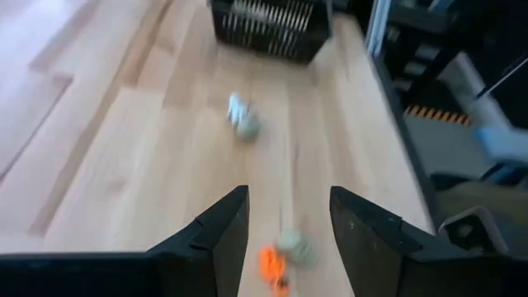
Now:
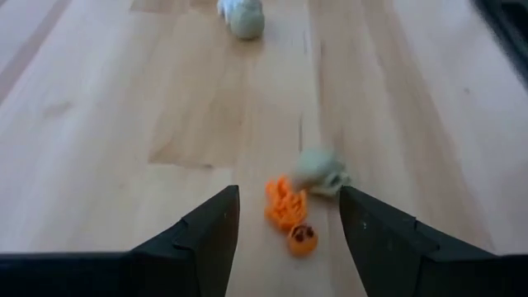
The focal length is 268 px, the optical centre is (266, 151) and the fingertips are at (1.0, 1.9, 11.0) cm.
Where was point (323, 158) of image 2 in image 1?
[295, 239]
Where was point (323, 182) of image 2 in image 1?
[295, 254]
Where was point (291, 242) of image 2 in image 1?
[276, 290]
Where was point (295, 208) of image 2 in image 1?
[278, 269]
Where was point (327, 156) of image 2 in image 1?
[297, 237]
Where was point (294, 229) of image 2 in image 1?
[278, 279]
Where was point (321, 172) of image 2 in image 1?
[294, 248]
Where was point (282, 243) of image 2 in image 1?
[269, 291]
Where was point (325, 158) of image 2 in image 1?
[296, 239]
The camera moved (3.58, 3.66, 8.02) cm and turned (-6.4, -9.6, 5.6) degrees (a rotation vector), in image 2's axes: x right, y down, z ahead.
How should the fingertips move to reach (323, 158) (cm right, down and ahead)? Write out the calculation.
Match in image 1: (295, 239)
Lens distortion: small
Corrected for the turn = (295, 239) rotated by (6.4, 9.6, -5.6) degrees = (347, 204)
Shift in y = 204 - 158 = 46 px
Pixels from centre = 204 - 151 = 53 px
Depth = (focal length × move down - pixels from centre × move ahead) / shift = (268 × 3.66 - 53 × 8.02) / 46 = (980.88 - 425.06) / 46 = 555.82 / 46 = 12.1 cm
Right of the camera = (x - centre x) × depth / focal length = (323 - 266) × 12.1 / 268 = 2.6 cm
Down from the camera = (y - centre y) × depth / focal length = (158 - 151) × 12.1 / 268 = 0.3 cm
Offset = (right, down, depth) - fingertips = (2.6, 0.3, 12.1) - (1.0, 1.9, 11.0) = (1.6, -1.6, 1.1) cm
Would the fingertips close on that exact spot? no
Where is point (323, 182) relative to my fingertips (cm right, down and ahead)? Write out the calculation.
Match in image 1: (295, 254)
Lens distortion: small
Corrected for the turn = (295, 254) rotated by (6.4, 9.6, -5.6) degrees = (348, 218)
Shift in y = 218 - 182 = 36 px
Pixels from centre = 218 - 151 = 67 px
Depth = (focal length × move down - pixels from centre × move ahead) / shift = (268 × 3.66 - 67 × 8.02) / 36 = (980.88 - 537.34) / 36 = 443.54 / 36 = 12.3 cm
Right of the camera = (x - centre x) × depth / focal length = (323 - 266) × 12.3 / 268 = 2.6 cm
Down from the camera = (y - centre y) × depth / focal length = (182 - 151) × 12.3 / 268 = 1.4 cm
Offset = (right, down, depth) - fingertips = (2.6, 1.4, 12.3) - (1.0, 1.9, 11.0) = (1.6, -0.5, 1.3) cm
Would the fingertips close on that exact spot? maybe
